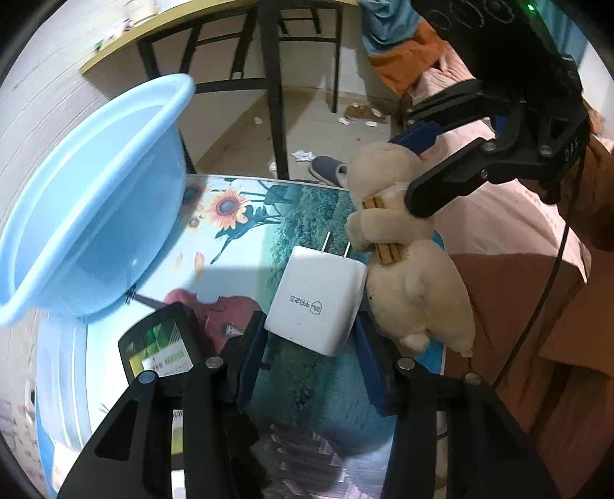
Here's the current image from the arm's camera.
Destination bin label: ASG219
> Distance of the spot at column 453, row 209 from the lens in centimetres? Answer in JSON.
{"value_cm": 41.1}
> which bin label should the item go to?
It should go to the bin labelled ASG219.
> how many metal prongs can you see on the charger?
two prongs
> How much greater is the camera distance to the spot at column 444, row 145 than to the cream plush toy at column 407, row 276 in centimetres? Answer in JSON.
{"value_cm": 39.8}
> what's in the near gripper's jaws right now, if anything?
A white plug-in charger is between the jaws.
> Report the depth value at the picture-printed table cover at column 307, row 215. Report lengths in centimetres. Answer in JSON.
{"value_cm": 18.0}
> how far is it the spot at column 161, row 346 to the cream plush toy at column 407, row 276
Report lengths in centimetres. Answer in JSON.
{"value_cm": 13.7}
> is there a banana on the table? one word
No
